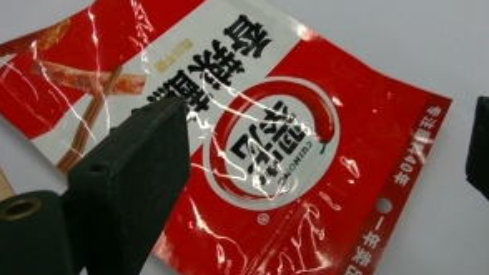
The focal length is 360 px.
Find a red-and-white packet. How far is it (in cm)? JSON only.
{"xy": [313, 130], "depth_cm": 20.2}
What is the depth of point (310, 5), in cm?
25.5
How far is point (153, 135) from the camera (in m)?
0.08
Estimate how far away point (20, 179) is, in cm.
16.8
